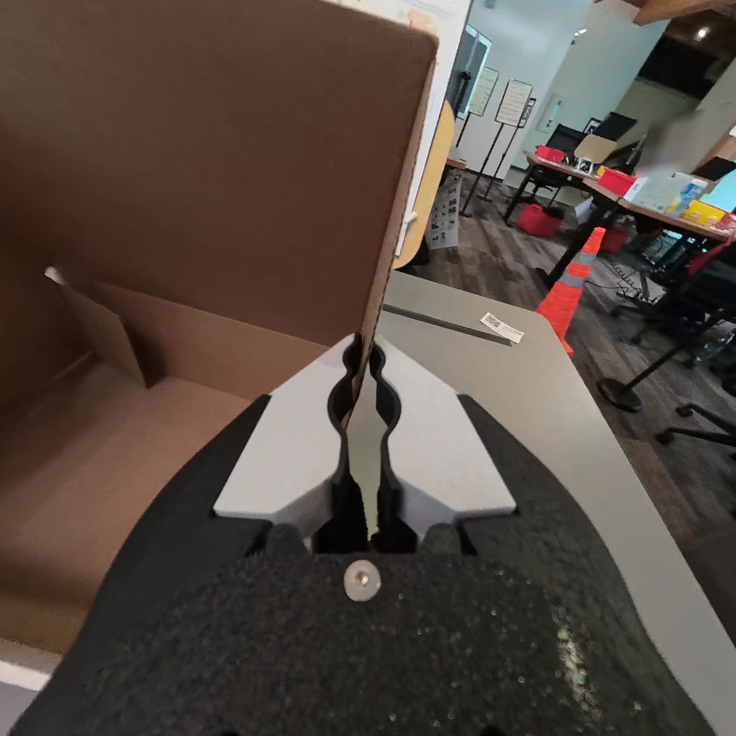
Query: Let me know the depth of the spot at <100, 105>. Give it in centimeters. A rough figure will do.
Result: 14
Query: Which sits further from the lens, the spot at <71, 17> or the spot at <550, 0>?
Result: spot at <550, 0>
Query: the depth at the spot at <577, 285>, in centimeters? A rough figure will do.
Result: 163
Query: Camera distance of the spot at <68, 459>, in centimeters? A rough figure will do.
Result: 27
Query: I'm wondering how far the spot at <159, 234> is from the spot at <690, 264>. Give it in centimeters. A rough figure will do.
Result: 316
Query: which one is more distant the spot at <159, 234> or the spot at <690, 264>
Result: spot at <690, 264>
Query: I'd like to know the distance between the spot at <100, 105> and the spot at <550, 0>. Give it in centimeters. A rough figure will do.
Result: 721
